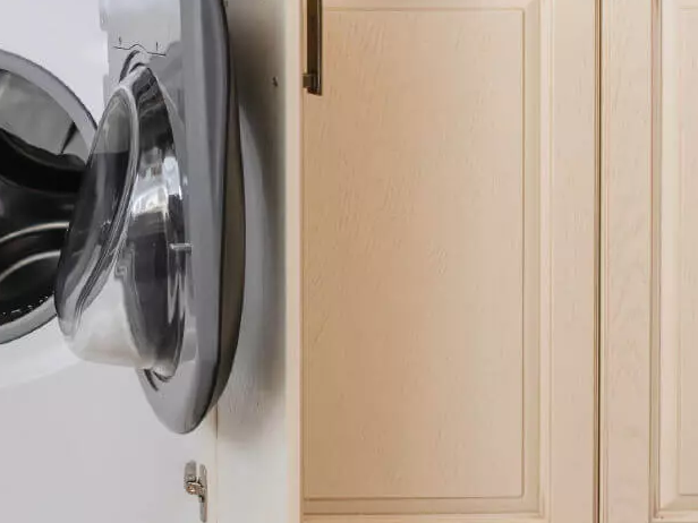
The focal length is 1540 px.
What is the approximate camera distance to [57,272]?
173 cm

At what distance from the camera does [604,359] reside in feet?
5.85

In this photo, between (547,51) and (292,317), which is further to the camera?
(547,51)

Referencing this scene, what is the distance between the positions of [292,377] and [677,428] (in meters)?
0.55

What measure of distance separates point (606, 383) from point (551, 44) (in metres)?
0.39

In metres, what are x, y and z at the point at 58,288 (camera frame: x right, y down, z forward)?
(-0.32, 0.03, 1.70)

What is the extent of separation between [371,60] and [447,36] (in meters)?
0.09

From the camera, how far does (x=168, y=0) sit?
1.46m

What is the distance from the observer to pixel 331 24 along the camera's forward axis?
1.70 metres

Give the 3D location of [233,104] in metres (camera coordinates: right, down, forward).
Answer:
(-0.11, -0.15, 1.43)

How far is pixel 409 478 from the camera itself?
69.9 inches

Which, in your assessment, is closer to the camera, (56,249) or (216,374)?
(216,374)

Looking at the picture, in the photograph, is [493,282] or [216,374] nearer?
[216,374]

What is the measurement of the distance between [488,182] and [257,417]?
1.30ft

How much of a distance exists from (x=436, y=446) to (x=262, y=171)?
16.8 inches

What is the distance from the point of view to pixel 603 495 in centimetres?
180

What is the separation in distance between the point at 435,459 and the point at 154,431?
0.32 meters

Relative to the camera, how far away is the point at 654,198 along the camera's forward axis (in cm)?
177

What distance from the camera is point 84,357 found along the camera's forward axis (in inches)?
64.6

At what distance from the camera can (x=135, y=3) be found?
62.2 inches

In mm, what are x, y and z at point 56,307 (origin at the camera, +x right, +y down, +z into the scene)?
(-332, 52, 1737)
